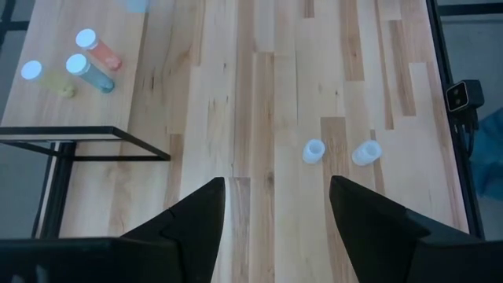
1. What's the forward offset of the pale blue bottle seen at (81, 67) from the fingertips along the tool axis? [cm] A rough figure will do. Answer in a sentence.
The along-axis distance from the fingertips to the pale blue bottle seen at (81, 67) works out to 23 cm.
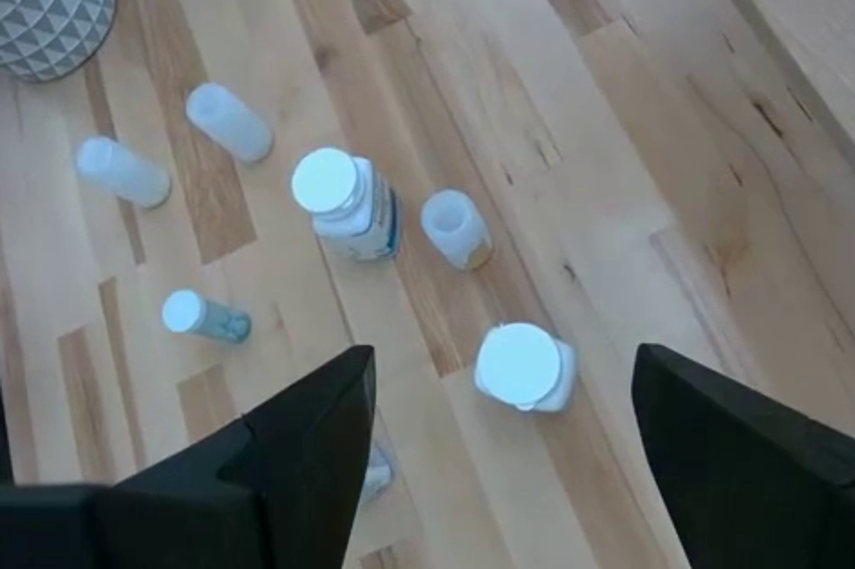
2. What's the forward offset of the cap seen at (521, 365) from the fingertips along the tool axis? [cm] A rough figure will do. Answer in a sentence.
The along-axis distance from the fingertips to the cap seen at (521, 365) works out to 15 cm.
